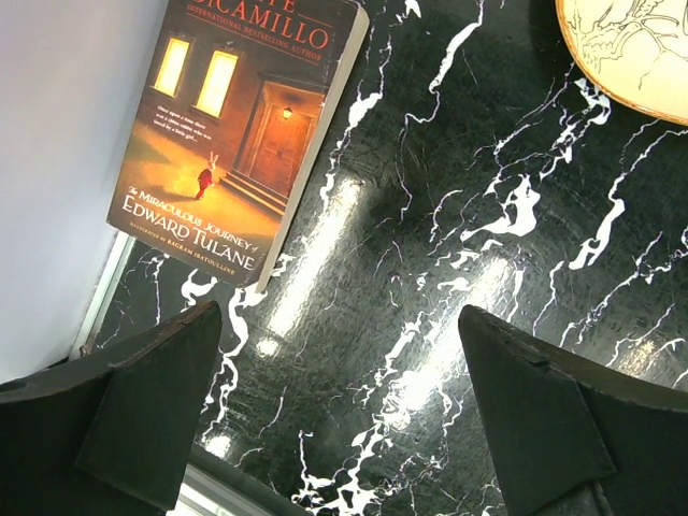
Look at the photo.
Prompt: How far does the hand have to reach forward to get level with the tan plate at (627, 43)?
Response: 168 mm

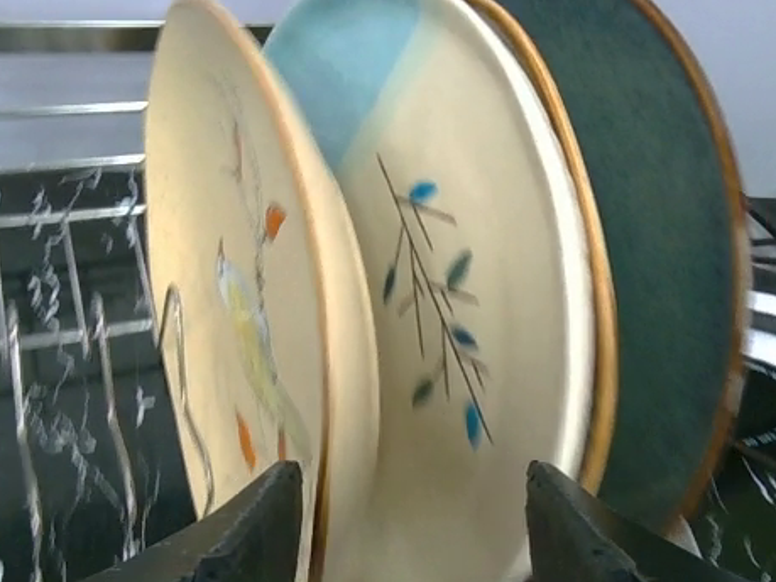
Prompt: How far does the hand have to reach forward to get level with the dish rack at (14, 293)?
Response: 154 mm

